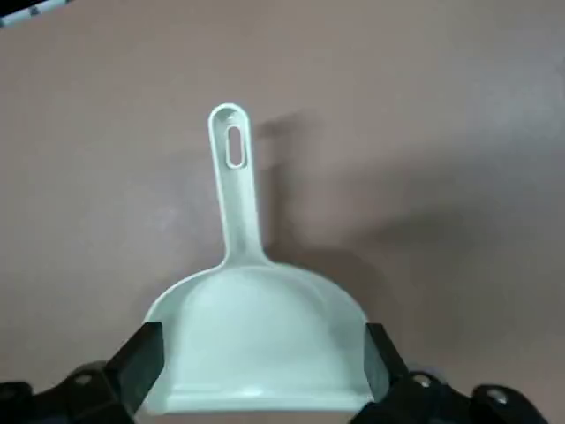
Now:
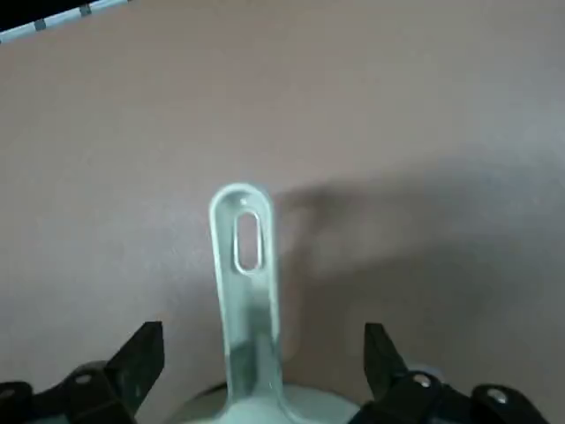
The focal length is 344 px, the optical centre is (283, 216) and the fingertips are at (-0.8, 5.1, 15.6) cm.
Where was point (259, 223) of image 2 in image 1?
[242, 133]
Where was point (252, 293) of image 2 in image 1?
[237, 183]
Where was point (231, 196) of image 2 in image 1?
[223, 113]
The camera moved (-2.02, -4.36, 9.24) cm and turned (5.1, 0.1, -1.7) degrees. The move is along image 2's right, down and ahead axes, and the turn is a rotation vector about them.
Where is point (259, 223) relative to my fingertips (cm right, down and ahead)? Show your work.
In image 1: (242, 133)
Lens distortion: small
Without the rotation = (242, 133) rotated by (-5.1, -0.1, 1.7) degrees = (244, 164)
Shift in y = 164 − 223 = -59 px
Pixels from centre = 164 − 216 = -52 px
Depth = (focal length × move down − pixels from centre × move ahead) / shift = (344 × (-4.36) − (-52) × 9.24) / (-59) = (-1499.84 − (-480.48)) / (-59) = -1019.36 / (-59) = 17.3 cm
Right of the camera = (x − centre x) × depth / focal length = (259 − 283) × 17.3 / 344 = -1.2 cm
Down from the camera = (y − centre y) × depth / focal length = (223 − 216) × 17.3 / 344 = 0.4 cm
Offset = (right, down, depth) − fingertips = (-1.2, 0.4, 17.3) − (-0.8, 5.1, 15.6) = (-0.4, -4.7, 1.7) cm
Is that point where the fingertips would close? no
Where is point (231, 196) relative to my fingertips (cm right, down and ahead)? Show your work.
In image 1: (223, 113)
Lens distortion: small
Without the rotation = (223, 113) rotated by (-5.1, -0.1, 1.7) degrees = (226, 144)
Shift in y = 144 − 196 = -52 px
Pixels from centre = 144 − 216 = -72 px
Depth = (focal length × move down − pixels from centre × move ahead) / shift = (344 × (-4.36) − (-72) × 9.24) / (-52) = (-1499.84 − (-665.28)) / (-52) = -834.56 / (-52) = 16.0 cm
Right of the camera = (x − centre x) × depth / focal length = (231 − 283) × 16.0 / 344 = -2.4 cm
Down from the camera = (y − centre y) × depth / focal length = (196 − 216) × 16.0 / 344 = -0.9 cm
Offset = (right, down, depth) − fingertips = (-2.4, -0.9, 16.0) − (-0.8, 5.1, 15.6) = (-1.6, -6.0, 0.4) cm
Is that point where the fingertips would close? no
